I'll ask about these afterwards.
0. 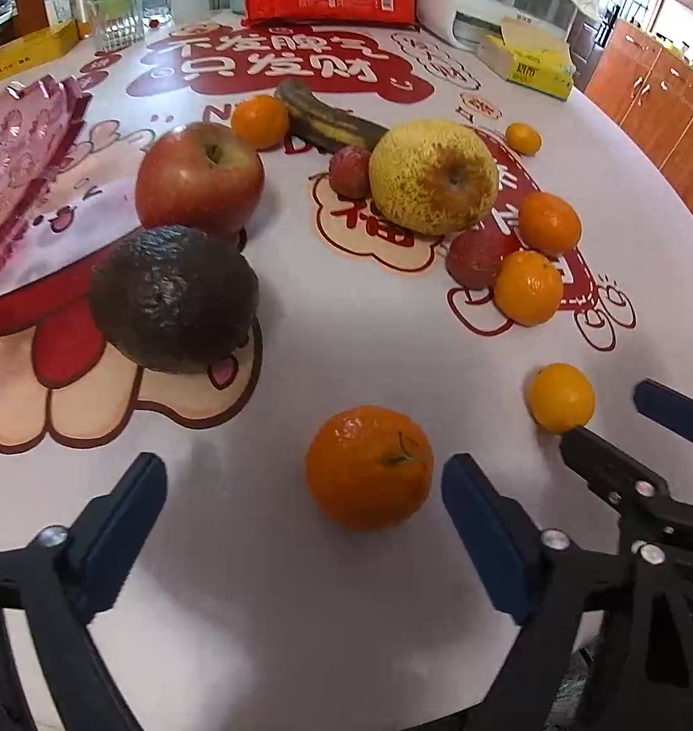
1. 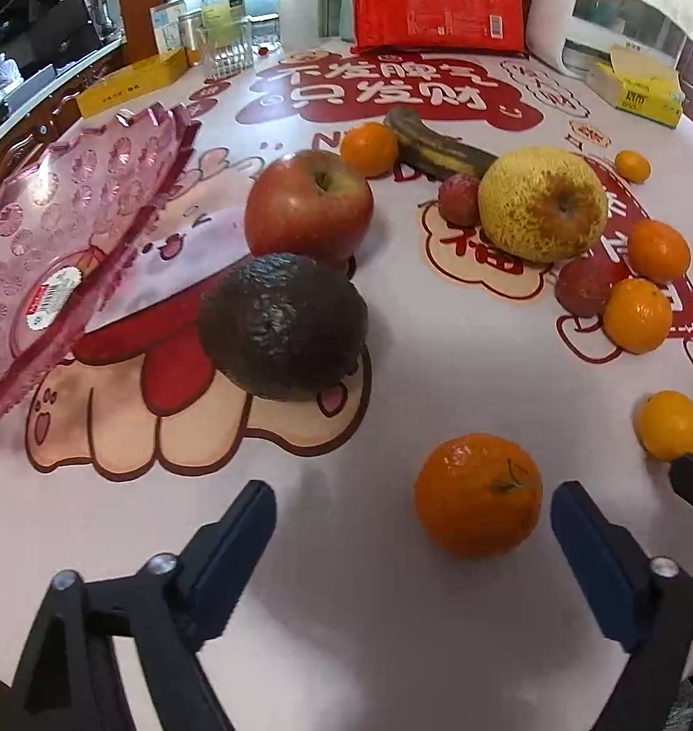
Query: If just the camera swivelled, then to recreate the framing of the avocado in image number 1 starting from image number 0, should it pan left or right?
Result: left
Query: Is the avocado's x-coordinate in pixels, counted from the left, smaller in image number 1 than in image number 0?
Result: no
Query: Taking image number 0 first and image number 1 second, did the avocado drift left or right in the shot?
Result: right
